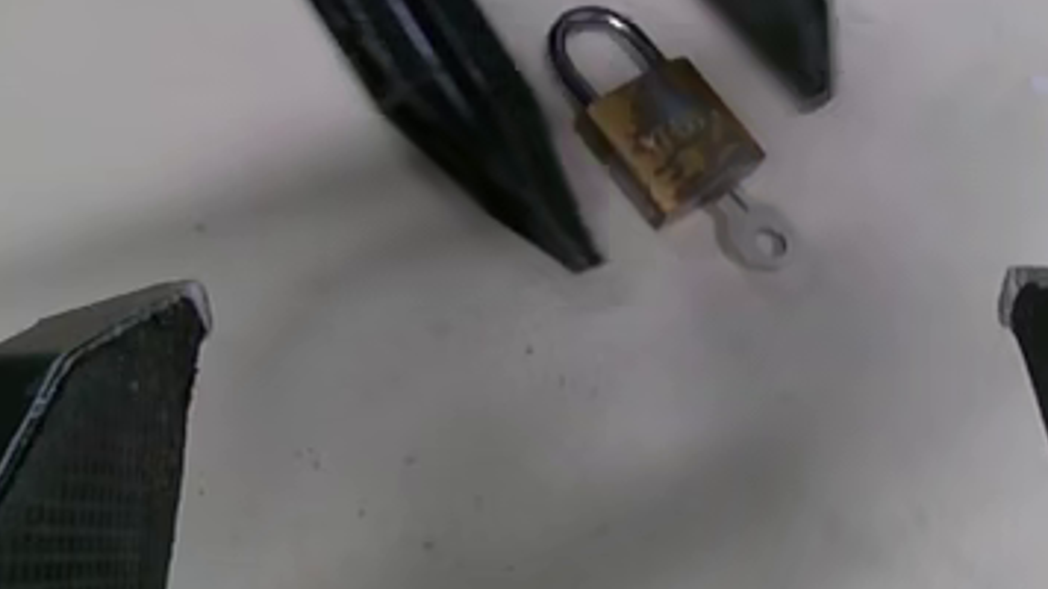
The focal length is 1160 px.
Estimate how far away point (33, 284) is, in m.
0.173
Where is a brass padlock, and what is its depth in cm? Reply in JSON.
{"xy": [669, 139], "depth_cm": 19.5}
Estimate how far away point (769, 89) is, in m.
0.216
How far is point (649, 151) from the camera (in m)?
0.193
